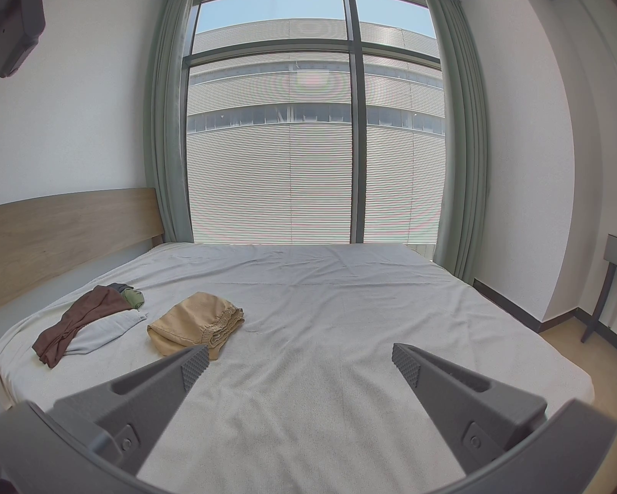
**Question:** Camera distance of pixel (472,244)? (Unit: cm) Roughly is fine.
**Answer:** Approx. 137 cm

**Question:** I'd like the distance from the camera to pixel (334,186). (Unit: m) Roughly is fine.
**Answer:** Approx. 1.53 m

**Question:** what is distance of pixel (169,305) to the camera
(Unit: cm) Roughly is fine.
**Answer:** Approx. 63 cm

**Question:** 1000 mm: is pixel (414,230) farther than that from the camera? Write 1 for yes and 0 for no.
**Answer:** 1

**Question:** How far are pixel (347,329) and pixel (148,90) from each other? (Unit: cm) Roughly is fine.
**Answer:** Approx. 215 cm

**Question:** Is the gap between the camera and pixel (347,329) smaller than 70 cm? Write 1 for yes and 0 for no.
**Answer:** 1

